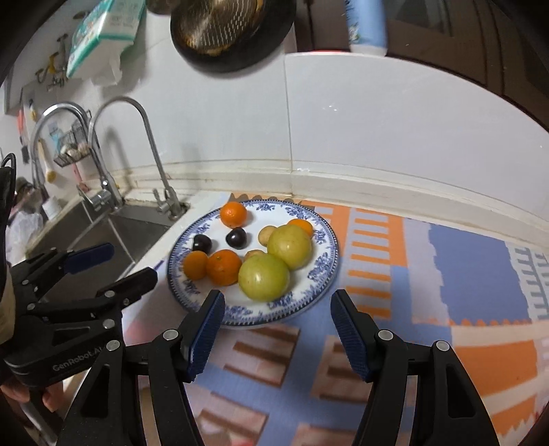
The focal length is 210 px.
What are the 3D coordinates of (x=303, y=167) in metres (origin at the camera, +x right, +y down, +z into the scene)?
(0.044, -0.117, 0.345)

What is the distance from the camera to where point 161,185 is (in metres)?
0.464

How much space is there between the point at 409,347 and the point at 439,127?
0.314 metres

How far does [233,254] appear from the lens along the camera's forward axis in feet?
0.745

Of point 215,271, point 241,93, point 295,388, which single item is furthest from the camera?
point 241,93

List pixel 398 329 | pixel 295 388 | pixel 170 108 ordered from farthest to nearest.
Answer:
1. pixel 170 108
2. pixel 398 329
3. pixel 295 388

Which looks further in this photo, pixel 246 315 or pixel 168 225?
pixel 168 225

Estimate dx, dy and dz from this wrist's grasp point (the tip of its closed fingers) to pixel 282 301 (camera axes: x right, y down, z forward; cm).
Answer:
(0.4, 2.7, 7.0)

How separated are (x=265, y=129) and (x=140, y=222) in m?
0.329

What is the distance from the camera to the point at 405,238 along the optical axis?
0.261 meters

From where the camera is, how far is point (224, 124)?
336mm

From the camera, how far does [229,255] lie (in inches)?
8.86

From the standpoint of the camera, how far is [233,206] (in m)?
0.291

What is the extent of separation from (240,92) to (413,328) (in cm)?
40.3

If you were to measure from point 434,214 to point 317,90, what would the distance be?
27.6 cm

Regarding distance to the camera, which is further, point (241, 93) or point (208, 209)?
point (208, 209)

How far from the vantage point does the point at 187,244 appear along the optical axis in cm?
27.7

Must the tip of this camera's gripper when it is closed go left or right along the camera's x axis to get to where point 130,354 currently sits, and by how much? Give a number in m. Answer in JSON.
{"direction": "left", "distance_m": 0.060}

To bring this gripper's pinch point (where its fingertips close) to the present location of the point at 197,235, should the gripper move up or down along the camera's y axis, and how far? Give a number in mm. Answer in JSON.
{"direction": "up", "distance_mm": 38}

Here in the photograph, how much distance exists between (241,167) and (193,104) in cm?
16.3

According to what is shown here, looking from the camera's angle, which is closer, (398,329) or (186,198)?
(398,329)

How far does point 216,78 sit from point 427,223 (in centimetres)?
42.3

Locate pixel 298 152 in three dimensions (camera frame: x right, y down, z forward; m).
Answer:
(0.035, -0.138, 0.332)

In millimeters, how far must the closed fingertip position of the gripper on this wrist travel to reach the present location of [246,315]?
77

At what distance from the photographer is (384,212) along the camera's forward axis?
0.312 metres

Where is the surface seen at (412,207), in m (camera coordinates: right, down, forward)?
(0.226, -0.049, 0.302)

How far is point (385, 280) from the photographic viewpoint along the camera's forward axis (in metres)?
0.215
